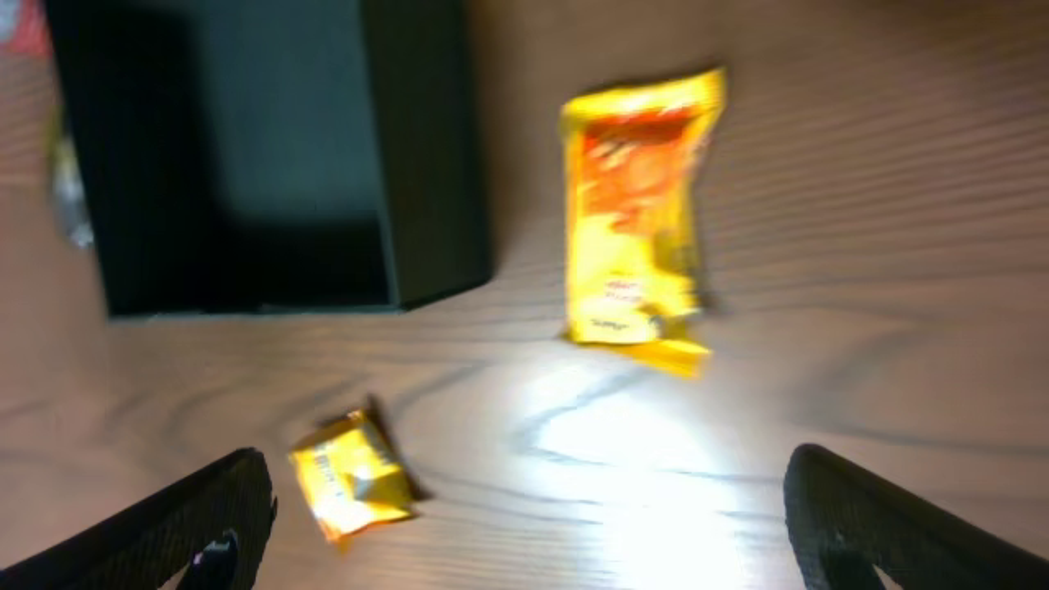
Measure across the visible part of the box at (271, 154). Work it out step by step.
Real span ≈ 21.2 cm
Endpoints: (79, 159), (477, 150)
Span in pixels = √((477 − 79)² + (159 − 150)²) = 398 px
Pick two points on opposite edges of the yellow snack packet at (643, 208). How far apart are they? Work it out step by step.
Real span ≈ 11.4 cm
Endpoints: (643, 87), (643, 361)
Span in pixels = 361 − 87 = 274 px
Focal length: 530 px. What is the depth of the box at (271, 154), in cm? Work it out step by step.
Depth = focal length × real span / span in pixels = 530 × 21.2 / 398 = 28.2 cm
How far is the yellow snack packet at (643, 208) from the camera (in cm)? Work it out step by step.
Depth = focal length × real span / span in pixels = 530 × 11.4 / 274 = 22.1 cm
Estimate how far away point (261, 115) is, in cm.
31.6
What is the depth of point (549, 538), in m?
0.291
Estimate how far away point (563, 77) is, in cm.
24.4
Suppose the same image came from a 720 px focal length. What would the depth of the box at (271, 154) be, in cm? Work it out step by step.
Depth = focal length × real span / span in pixels = 720 × 21.2 / 398 = 38.4 cm
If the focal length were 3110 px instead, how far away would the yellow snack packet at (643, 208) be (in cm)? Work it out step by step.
Depth = focal length × real span / span in pixels = 3110 × 11.4 / 274 = 129.4 cm
